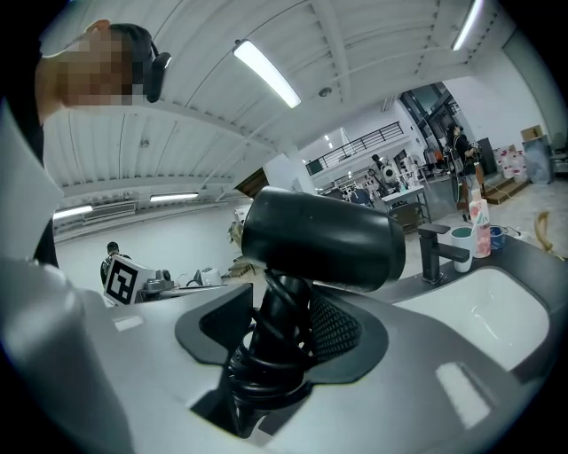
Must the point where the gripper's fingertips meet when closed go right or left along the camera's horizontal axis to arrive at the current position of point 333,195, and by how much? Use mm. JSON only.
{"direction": "right", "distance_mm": 1136}

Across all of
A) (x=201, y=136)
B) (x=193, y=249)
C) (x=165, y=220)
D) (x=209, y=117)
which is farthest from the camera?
(x=193, y=249)

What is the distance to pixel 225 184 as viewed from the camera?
12.765 ft

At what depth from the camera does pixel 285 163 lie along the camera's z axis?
176.11 inches

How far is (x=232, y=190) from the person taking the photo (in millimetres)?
4270

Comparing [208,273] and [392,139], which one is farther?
[392,139]

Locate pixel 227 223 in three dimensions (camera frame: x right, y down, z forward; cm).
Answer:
(-229.3, 3.6, 528.3)

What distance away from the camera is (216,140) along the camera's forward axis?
215.7 cm

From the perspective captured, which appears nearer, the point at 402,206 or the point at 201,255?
the point at 402,206

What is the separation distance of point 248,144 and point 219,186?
6.157ft

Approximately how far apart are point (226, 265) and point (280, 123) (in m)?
4.789

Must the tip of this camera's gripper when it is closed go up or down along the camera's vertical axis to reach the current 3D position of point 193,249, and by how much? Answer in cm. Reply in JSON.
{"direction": "down", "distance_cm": 85.5}

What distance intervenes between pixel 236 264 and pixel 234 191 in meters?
2.798

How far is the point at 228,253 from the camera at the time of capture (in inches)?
193.21

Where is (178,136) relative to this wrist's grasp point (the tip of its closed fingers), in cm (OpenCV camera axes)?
(-165.1, -142.2, 147.6)

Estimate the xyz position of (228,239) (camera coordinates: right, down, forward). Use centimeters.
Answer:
(-217.9, 70.8, 508.6)

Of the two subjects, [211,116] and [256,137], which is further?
[256,137]

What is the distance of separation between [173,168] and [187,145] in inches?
27.30

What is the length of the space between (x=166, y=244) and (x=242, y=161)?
10.827 feet

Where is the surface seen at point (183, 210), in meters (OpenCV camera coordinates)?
(-3.176, -0.367, 3.673)

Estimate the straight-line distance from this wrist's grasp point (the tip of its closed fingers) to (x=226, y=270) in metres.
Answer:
5.262

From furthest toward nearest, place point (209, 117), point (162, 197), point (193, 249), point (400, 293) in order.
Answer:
1. point (193, 249)
2. point (162, 197)
3. point (209, 117)
4. point (400, 293)

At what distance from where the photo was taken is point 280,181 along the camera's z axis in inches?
151.89

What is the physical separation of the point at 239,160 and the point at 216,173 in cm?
71.0

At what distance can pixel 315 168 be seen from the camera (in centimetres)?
828.5

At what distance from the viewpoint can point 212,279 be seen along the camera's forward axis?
11.630ft

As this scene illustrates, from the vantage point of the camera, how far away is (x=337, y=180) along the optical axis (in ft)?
27.745
